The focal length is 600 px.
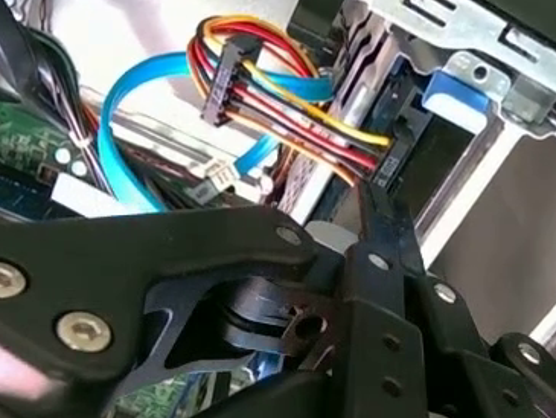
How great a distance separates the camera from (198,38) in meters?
0.172

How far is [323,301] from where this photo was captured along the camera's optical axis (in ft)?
0.361

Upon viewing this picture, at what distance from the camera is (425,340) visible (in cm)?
10.9

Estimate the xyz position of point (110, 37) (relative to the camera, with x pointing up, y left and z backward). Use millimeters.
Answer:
(84, 82, -315)

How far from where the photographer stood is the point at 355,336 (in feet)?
0.288

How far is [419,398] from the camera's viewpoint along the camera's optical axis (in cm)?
8.0

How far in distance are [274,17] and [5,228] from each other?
0.243 meters

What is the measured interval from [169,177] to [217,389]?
123mm

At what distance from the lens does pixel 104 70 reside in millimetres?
322

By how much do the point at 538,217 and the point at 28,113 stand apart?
25.1 centimetres

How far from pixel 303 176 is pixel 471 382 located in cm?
11.7

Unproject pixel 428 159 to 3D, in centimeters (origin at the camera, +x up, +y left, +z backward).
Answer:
(1.4, -4.2, -16.7)

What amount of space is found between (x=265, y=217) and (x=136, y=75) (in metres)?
0.077

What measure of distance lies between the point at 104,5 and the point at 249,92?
6.92 inches

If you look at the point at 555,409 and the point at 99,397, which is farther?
the point at 555,409

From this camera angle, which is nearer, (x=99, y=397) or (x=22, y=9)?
(x=99, y=397)

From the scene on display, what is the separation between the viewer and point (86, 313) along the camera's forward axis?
75 mm

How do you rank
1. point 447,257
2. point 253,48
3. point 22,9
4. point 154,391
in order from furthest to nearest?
1. point 154,391
2. point 447,257
3. point 22,9
4. point 253,48

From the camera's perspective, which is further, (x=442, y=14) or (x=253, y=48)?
(x=253, y=48)

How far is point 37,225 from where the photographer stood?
86 millimetres

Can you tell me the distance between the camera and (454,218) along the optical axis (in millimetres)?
172

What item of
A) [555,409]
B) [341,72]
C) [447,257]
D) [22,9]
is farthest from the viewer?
[447,257]

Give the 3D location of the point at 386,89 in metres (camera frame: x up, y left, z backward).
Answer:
(0.032, -0.030, -0.166)
